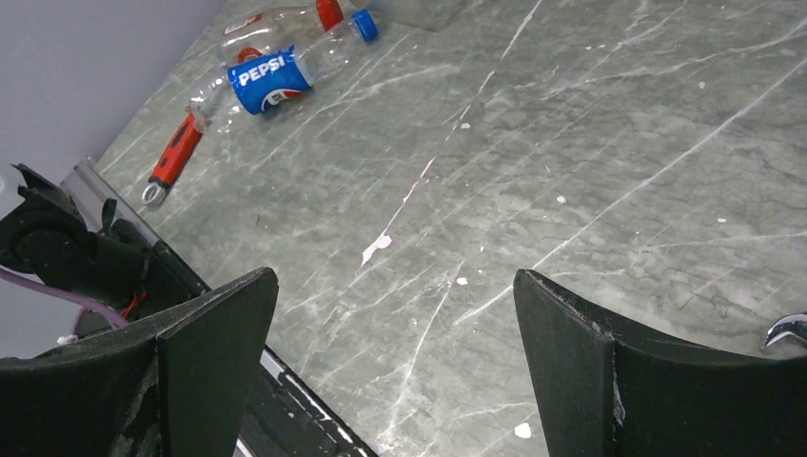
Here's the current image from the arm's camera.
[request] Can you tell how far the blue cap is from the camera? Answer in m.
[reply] 0.446 m.
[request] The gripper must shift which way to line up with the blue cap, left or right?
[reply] Left.
